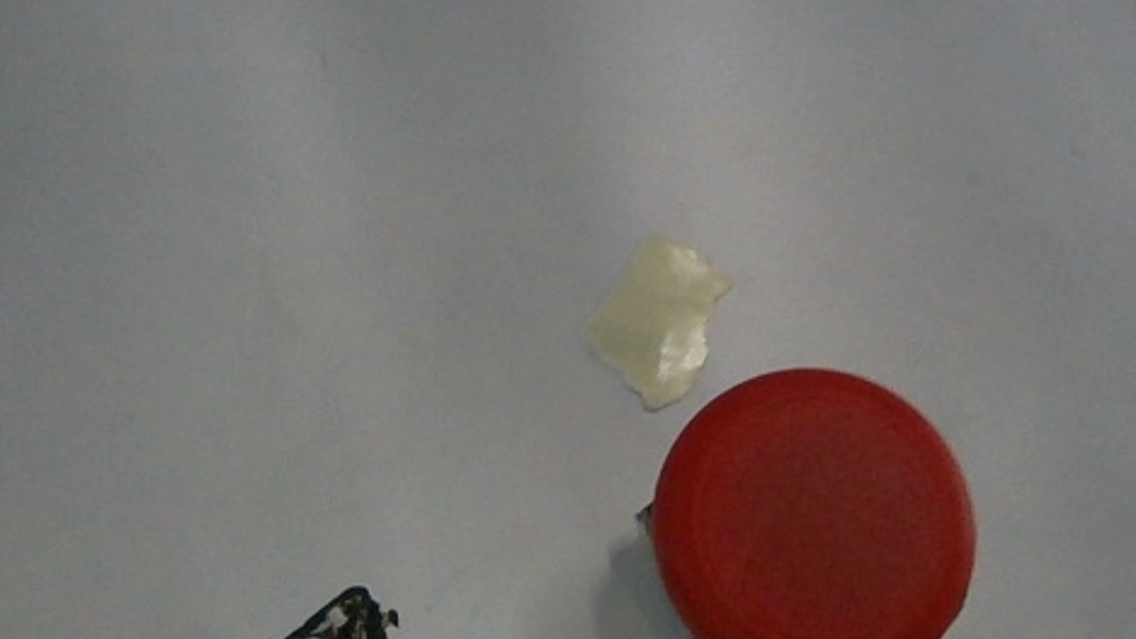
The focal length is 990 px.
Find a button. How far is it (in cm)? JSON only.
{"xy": [814, 530], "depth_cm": 10.8}
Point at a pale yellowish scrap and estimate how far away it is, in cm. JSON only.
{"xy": [659, 321], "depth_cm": 19.2}
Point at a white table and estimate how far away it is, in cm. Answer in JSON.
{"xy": [275, 156], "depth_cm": 19.4}
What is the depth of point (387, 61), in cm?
20.5
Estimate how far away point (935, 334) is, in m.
0.199
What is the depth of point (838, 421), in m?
0.113
